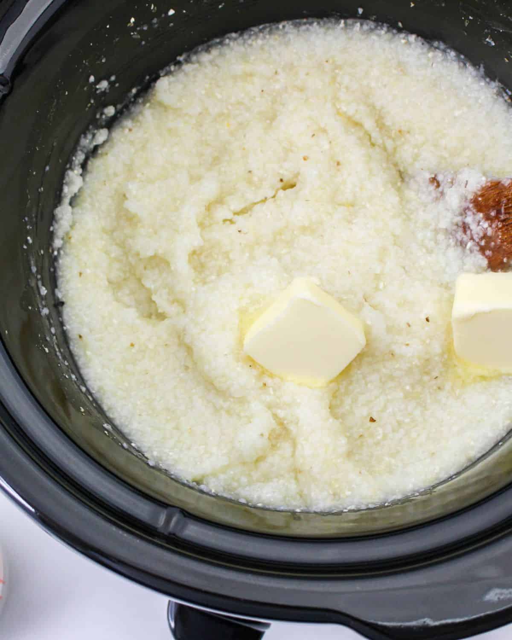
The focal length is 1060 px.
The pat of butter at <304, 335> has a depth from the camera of 38.8 centimetres.
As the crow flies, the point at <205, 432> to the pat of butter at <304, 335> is 5.2 centimetres.
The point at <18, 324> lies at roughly 38.0 centimetres from the camera.
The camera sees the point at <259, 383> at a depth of 39.8 centimetres.
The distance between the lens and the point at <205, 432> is 39.4 centimetres.
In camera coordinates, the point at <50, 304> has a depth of 40.7 centimetres.
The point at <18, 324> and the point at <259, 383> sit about 9.1 centimetres from each other.
